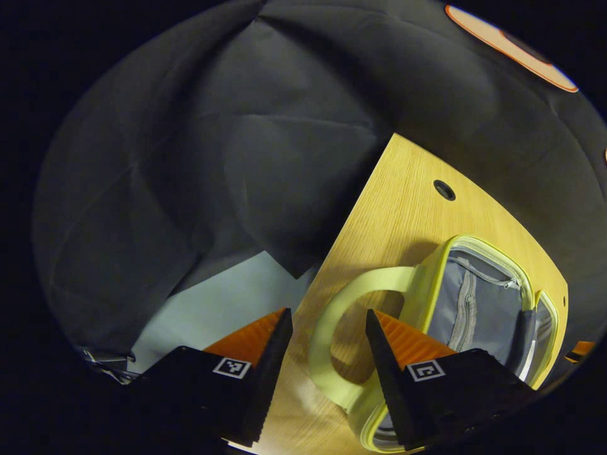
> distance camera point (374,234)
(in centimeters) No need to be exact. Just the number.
22
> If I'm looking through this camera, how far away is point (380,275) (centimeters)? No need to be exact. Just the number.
15
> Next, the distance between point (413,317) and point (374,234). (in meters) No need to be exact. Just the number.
0.12
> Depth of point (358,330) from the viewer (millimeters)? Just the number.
146
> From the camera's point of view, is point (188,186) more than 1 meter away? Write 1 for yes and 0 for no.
0
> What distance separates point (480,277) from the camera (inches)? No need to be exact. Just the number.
7
